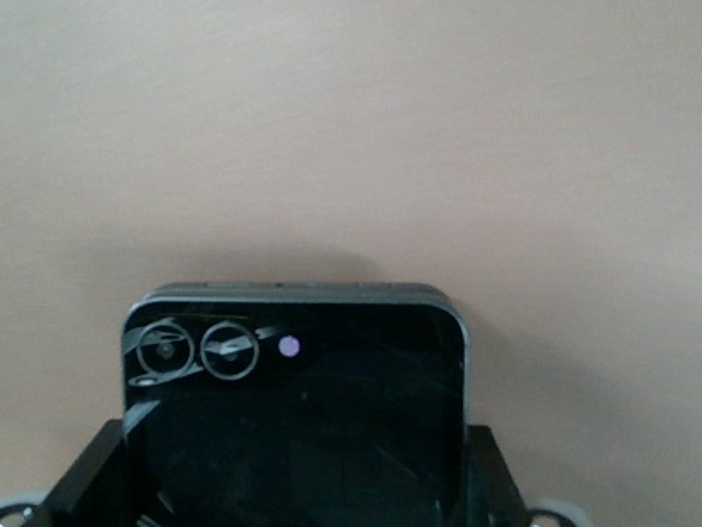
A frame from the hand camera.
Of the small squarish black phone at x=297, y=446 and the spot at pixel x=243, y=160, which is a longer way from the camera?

The spot at pixel x=243, y=160.

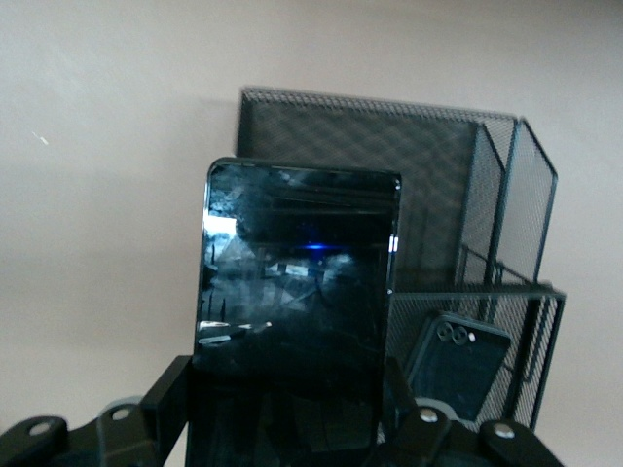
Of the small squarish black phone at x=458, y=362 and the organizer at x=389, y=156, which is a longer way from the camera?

The organizer.

